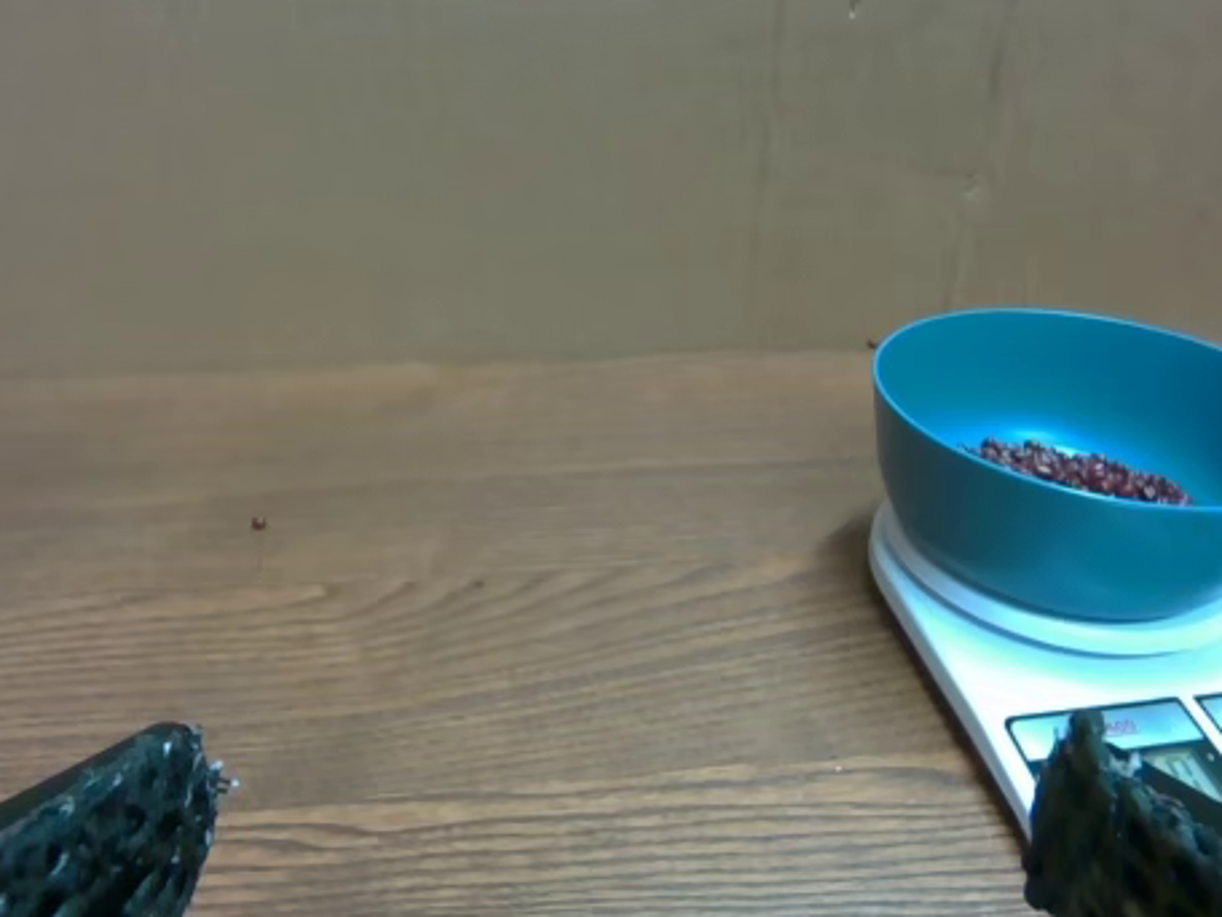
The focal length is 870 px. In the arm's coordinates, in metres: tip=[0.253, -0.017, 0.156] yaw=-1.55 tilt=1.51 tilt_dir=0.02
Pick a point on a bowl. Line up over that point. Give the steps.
Bowl: at (1092, 532)
Going straight down, the gripper lands: below the picture
Offset right in the picture: about 0.147 m
Offset up in the picture: about 0.163 m
Picture right, in the arm's axes = (cos(yaw), sin(yaw)) = (cos(-1.55), sin(-1.55)) = (0.021, -1.000)
Picture up, in the arm's axes = (-sin(yaw), cos(yaw)) = (1.000, 0.021)
Move = offset right * picture right + offset up * picture up = 0.147 * (0.021, -1.000) + 0.163 * (1.000, 0.021) = (0.166, -0.144) m
Target = tip + move = (0.253, -0.017) + (0.166, -0.144) = (0.419, -0.161) m
Length of the move = sqrt(0.166^2 + (-0.144)^2) = 0.220 m
Lined up to begin with (within 0.02 m)? 0.220 >= 0.02, so no
